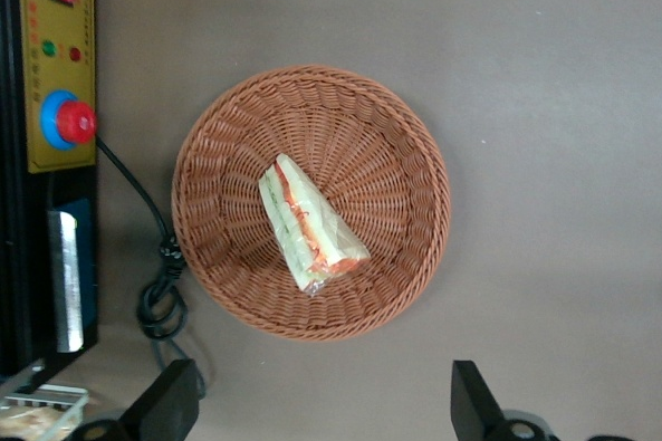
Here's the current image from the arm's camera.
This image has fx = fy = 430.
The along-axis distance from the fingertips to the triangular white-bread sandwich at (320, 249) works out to 23.3 cm.
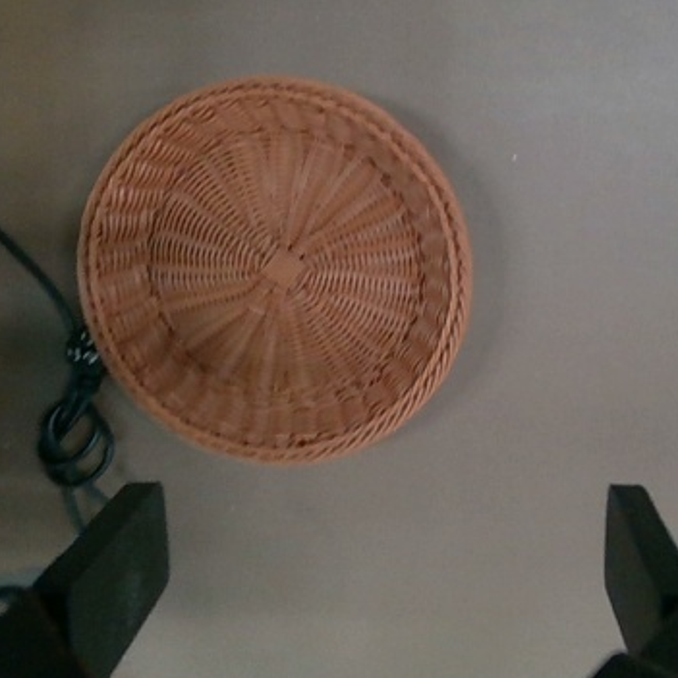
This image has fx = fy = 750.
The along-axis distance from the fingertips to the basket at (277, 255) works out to 43.1 cm.
